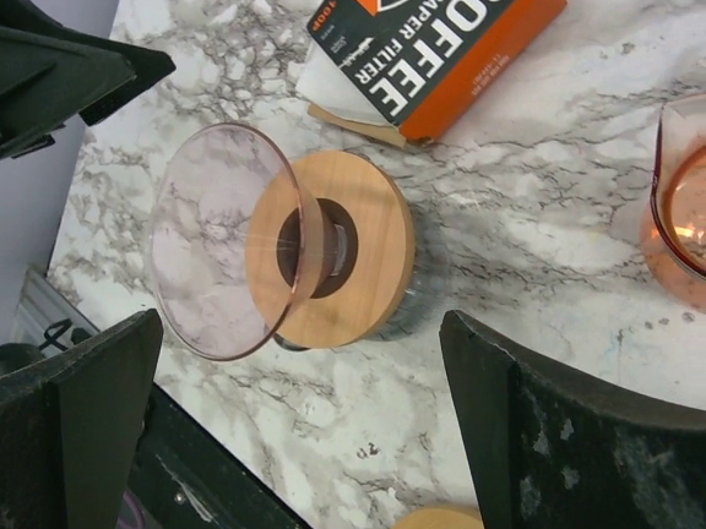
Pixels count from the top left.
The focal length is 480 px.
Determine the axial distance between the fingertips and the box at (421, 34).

24.1 cm

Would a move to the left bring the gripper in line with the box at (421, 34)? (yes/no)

no

